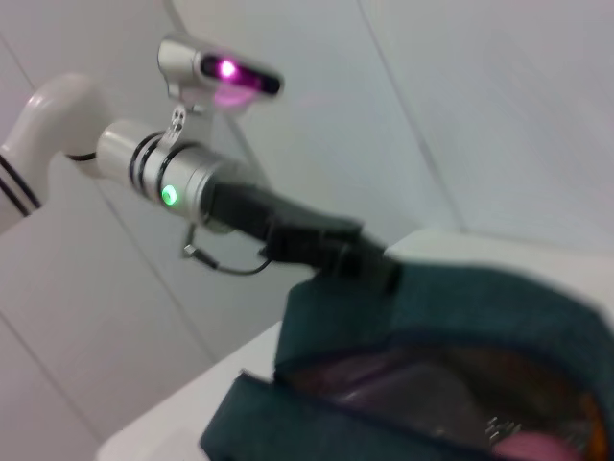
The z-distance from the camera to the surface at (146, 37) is 135 centimeters.
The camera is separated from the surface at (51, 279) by 141 centimeters.
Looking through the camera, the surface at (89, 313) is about 146 centimeters away.
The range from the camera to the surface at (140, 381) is 155 centimeters.
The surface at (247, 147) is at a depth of 142 centimeters.
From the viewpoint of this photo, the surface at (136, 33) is 134 centimeters away.
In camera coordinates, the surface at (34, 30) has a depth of 128 centimeters.
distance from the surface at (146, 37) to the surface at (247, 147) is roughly 34 centimeters
